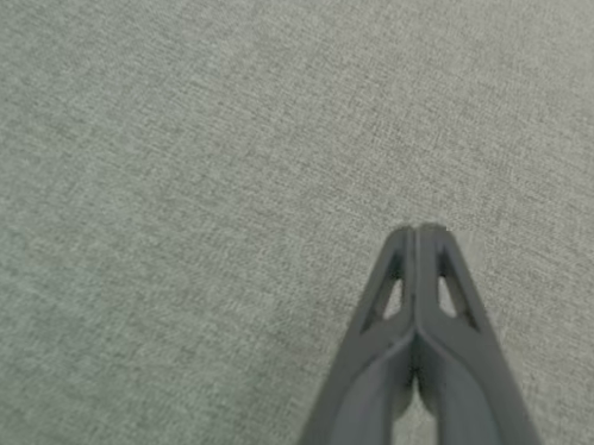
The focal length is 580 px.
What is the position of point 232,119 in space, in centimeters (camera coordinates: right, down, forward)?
(-1.7, -2.8, 16.2)

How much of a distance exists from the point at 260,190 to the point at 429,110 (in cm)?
6.5

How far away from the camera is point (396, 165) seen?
16.6 cm

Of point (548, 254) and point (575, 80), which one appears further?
point (575, 80)

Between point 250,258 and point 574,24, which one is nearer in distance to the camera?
point 250,258

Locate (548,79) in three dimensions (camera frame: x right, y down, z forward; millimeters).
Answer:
(95, -55, 208)

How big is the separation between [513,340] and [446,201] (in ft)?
0.14

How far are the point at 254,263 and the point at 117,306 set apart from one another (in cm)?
3.1

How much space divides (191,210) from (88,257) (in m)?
0.03

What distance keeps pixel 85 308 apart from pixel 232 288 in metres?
0.03

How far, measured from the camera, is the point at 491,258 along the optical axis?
155 millimetres

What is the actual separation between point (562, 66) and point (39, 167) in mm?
185

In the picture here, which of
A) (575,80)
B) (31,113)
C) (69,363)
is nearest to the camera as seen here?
(69,363)

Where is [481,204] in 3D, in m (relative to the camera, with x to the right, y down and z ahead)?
(0.054, -0.006, 0.165)

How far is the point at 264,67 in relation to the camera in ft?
0.57

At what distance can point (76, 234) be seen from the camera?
0.14 m

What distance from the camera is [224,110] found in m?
0.16

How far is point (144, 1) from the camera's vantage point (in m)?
0.18

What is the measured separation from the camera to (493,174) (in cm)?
17.2

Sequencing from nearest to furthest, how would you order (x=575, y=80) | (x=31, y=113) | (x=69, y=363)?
(x=69, y=363)
(x=31, y=113)
(x=575, y=80)

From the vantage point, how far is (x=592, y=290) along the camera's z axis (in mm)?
157

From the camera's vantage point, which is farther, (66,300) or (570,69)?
(570,69)

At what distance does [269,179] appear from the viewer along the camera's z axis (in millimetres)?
155
